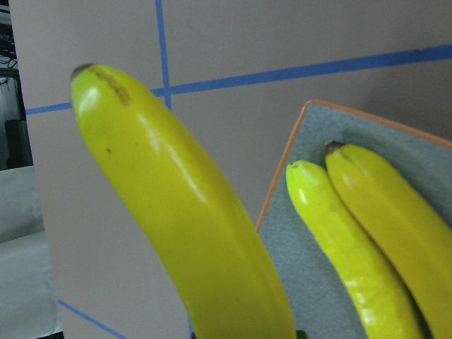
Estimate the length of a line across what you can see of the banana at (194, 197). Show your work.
Actual span: about 3.7 cm
Endpoints: (141, 228), (225, 180)
Span in pixels = sqrt((225 - 141)^2 + (228 - 180)^2) = 97 px
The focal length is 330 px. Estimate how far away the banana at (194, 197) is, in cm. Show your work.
Distance from the camera = focal length * actual span / span in pixels = 330 * 3.7 / 97 = 12.6 cm
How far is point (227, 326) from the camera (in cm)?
11.3
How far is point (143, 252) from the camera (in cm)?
48.7
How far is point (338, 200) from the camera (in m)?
0.220
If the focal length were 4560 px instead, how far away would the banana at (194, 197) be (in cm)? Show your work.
Distance from the camera = focal length * actual span / span in pixels = 4560 * 3.7 / 97 = 173.9 cm
